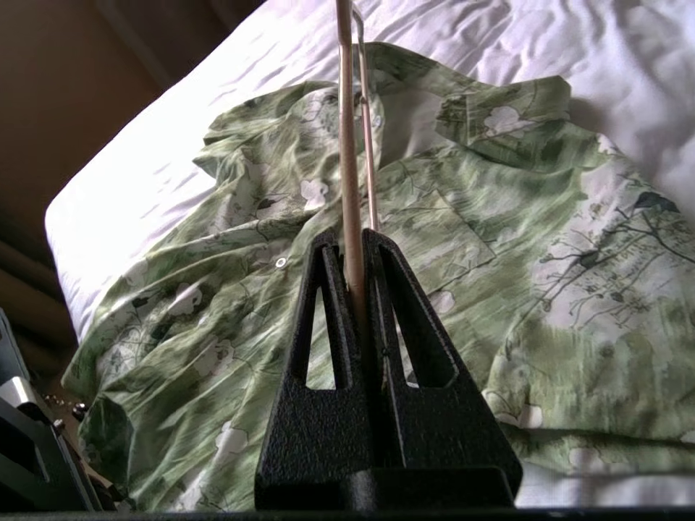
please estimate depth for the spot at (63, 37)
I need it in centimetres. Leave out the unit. 135.0
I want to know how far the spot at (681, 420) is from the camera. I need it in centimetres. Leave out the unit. 28.9
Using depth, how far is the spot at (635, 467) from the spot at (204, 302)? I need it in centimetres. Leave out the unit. 41.1
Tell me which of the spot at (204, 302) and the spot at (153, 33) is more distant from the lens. spot at (153, 33)
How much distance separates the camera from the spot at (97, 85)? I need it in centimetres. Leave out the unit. 147.1
